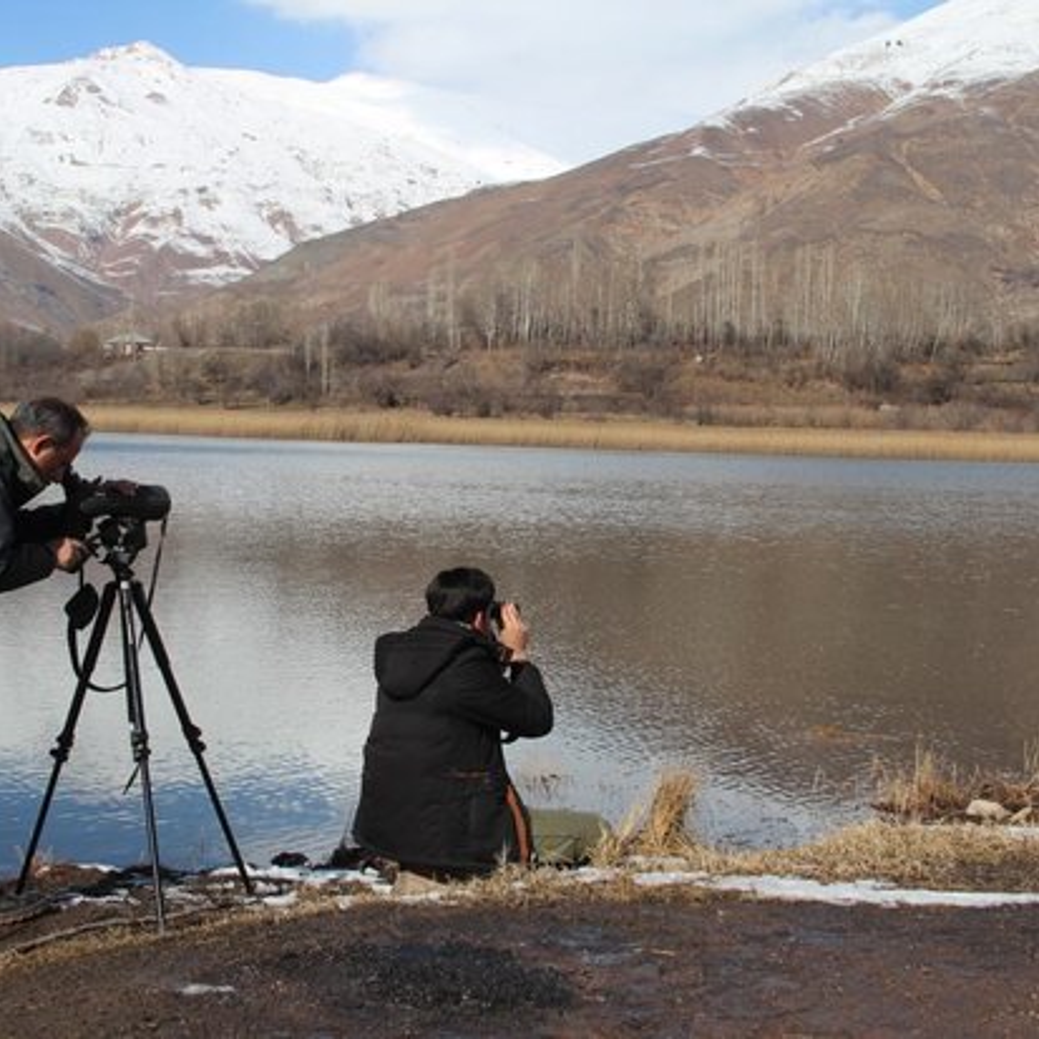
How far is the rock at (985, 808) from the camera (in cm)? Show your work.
Endpoints: (965, 808), (1011, 815)
Physical size ≈ 26.9 cm
Size in pixels = √((1011 - 965)² + (815 - 808)²) = 47 px
Focal length ≈ 1740 px
Depth = focal length × physical size / size in pixels = 1740 × 26.9 / 47 = 995.9 cm
